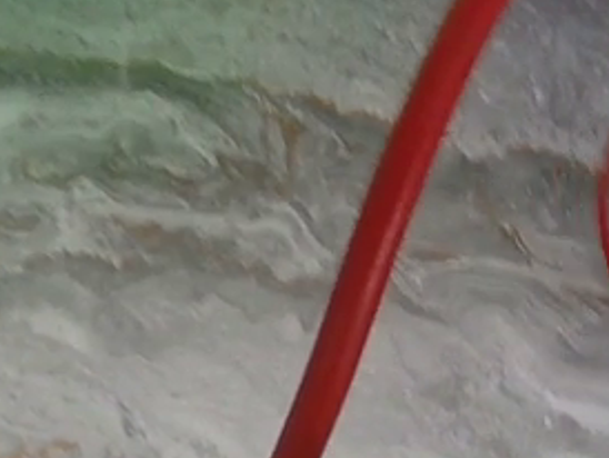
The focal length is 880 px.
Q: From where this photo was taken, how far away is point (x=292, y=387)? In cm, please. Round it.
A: roughly 24 cm
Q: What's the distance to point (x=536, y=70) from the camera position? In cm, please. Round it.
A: roughly 27 cm
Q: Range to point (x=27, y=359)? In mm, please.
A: roughly 227 mm
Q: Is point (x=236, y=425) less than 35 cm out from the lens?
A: yes
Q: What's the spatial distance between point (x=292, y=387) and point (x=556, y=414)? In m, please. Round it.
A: roughly 0.08 m
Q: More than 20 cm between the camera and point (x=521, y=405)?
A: yes
